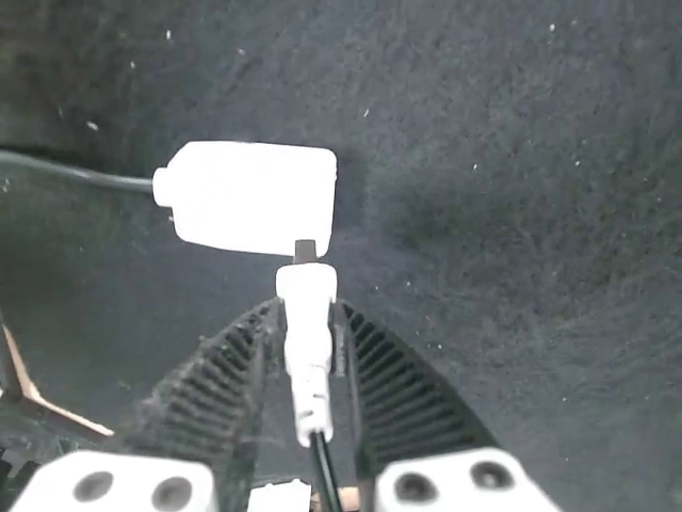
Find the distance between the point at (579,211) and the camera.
16.3 centimetres
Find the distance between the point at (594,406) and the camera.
21.4 centimetres
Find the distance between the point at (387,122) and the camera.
14.9 centimetres
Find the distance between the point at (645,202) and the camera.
16.0 centimetres
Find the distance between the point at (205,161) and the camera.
14.9 centimetres
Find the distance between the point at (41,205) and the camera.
17.1 centimetres
